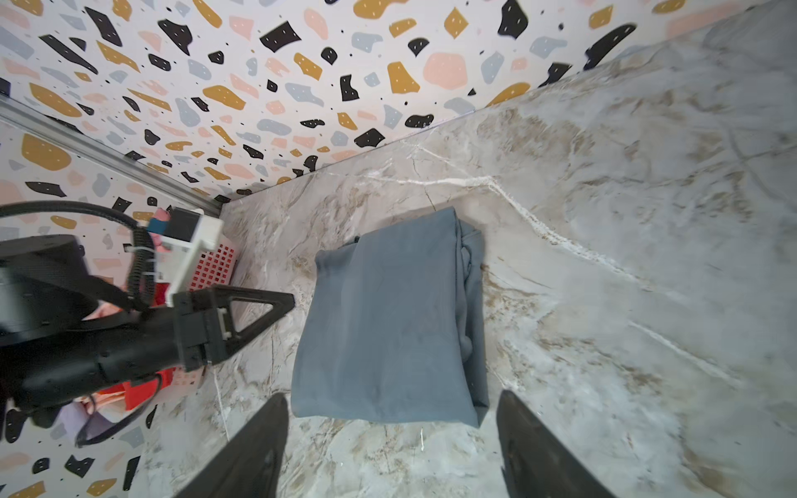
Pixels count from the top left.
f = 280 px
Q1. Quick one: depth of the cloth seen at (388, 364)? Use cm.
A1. 30.4

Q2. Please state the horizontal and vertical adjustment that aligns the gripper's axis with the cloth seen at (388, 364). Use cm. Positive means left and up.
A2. 0.2, -15.6

